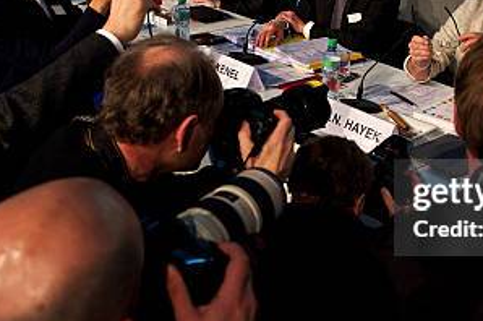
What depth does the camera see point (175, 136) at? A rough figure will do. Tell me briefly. The estimated depth of point (175, 136) from the camera is 1.3m.
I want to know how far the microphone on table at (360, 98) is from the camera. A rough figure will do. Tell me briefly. From the viewpoint of this photo, the microphone on table at (360, 98) is 2.3m away.
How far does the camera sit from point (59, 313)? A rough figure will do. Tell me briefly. Looking through the camera, point (59, 313) is about 0.8m away.
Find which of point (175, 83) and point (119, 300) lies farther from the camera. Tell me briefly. Given point (175, 83) and point (119, 300), the farther one from the lens is point (175, 83).
